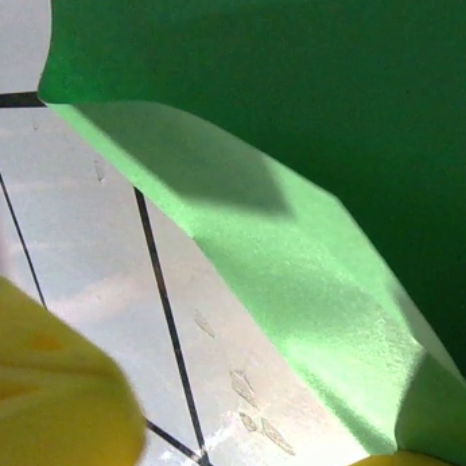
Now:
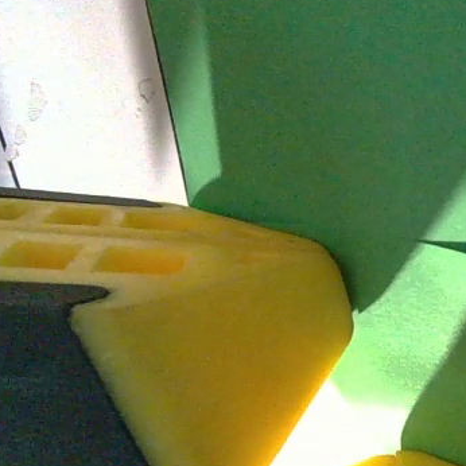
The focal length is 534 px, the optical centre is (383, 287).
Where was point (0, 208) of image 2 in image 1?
out of view
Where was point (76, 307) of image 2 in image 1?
out of view
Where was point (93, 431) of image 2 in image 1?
out of view
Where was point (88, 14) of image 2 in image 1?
out of view
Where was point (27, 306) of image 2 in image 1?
out of view
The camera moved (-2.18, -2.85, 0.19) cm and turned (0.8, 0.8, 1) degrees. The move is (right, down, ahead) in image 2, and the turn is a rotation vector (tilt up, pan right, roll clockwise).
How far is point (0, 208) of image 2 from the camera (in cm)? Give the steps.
In image 1: out of view, so can't triangulate
Depth ≈ 8.2 cm
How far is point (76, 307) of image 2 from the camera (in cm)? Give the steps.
In image 1: out of view, so can't triangulate
Depth ≈ 5.3 cm
